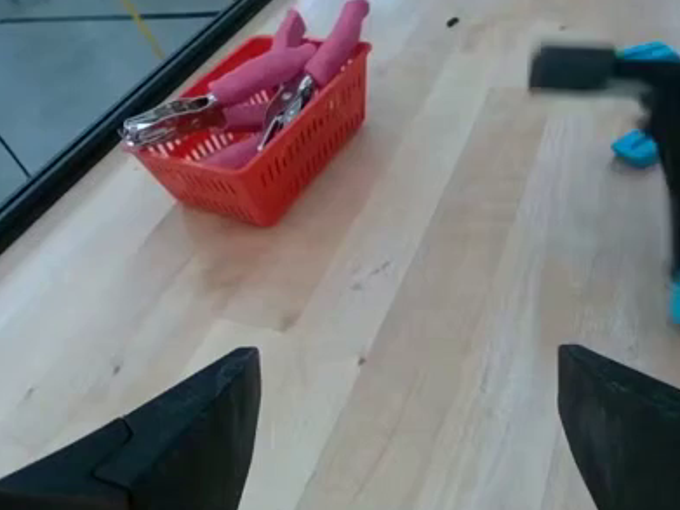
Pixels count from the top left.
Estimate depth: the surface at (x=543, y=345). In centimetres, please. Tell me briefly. From the lens, the surface at (x=543, y=345) is about 25.8 centimetres away.
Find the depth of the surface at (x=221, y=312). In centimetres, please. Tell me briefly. The depth of the surface at (x=221, y=312) is 32.0 centimetres.
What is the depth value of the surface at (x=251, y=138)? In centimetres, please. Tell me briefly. From the lens, the surface at (x=251, y=138) is about 36.2 centimetres away.
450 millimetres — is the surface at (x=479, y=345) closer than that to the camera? Yes.
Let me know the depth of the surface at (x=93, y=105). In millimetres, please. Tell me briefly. In this image, the depth of the surface at (x=93, y=105) is roughly 2641 millimetres.
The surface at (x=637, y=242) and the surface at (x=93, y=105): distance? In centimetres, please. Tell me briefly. As the crow flies, the surface at (x=637, y=242) to the surface at (x=93, y=105) is 277.5 centimetres.
